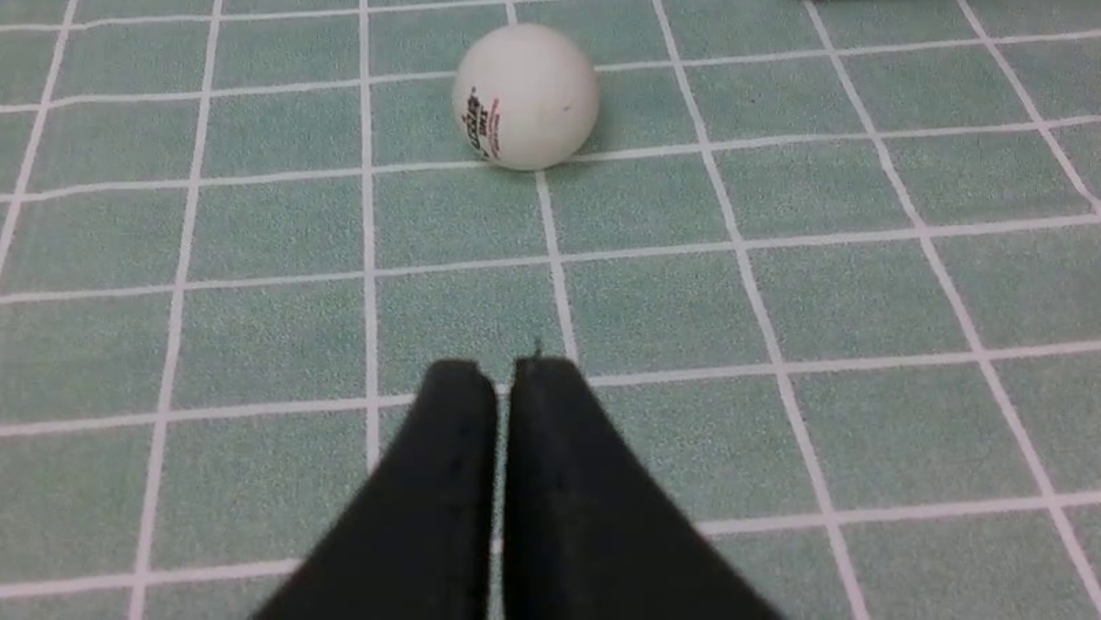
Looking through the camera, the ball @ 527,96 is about 0.31 metres away.
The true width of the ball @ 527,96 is 0.04 metres.
